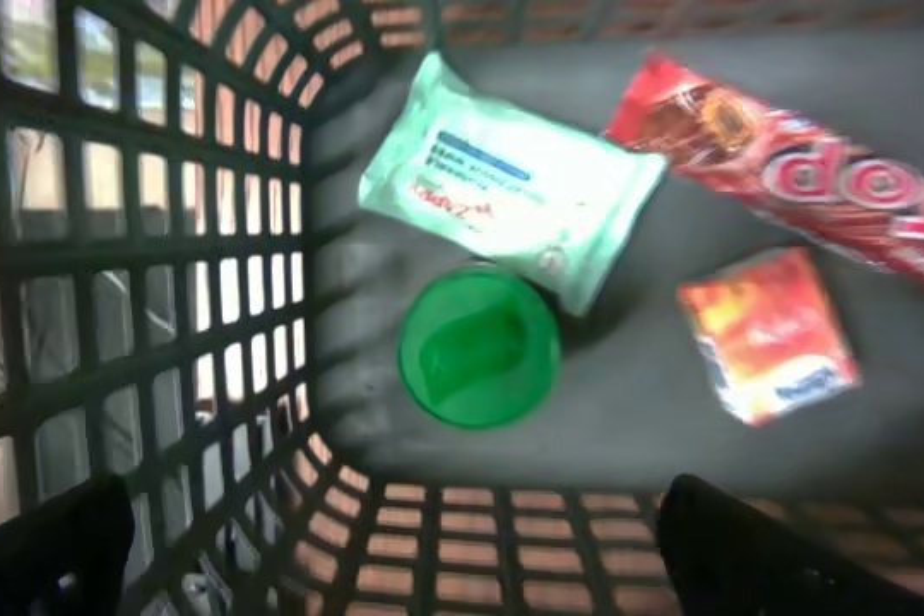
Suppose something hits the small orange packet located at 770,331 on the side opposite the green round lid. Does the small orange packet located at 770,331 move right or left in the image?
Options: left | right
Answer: left
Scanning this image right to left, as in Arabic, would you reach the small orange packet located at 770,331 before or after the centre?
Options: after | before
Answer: before
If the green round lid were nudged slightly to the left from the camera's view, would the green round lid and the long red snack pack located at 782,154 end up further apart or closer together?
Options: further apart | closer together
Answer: further apart
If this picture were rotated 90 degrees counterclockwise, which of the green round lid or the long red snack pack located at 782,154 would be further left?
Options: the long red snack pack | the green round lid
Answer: the long red snack pack
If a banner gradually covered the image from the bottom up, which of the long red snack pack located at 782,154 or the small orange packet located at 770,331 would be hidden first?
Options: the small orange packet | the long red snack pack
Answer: the small orange packet
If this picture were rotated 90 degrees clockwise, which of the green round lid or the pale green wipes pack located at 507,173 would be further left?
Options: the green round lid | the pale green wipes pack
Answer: the green round lid
